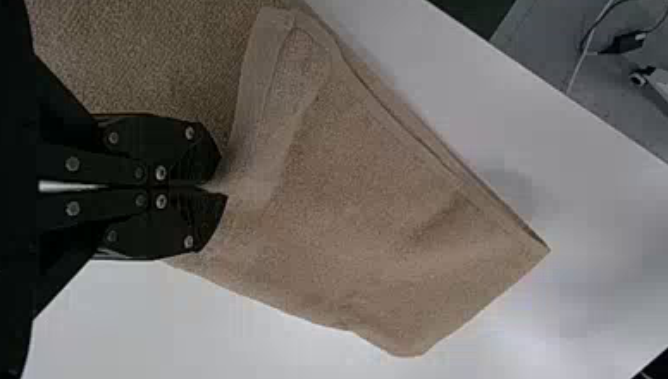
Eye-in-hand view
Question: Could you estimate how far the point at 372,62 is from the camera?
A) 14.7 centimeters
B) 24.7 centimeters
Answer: B) 24.7 centimeters

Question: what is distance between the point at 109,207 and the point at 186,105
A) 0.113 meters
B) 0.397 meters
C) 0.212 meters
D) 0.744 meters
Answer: A) 0.113 meters

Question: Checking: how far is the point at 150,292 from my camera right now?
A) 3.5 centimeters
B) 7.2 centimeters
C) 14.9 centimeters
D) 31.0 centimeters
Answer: D) 31.0 centimeters

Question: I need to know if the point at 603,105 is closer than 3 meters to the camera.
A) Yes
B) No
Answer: A) Yes

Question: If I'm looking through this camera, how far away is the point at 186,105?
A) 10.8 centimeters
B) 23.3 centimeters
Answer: B) 23.3 centimeters

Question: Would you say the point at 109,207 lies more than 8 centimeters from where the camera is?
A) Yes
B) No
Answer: A) Yes

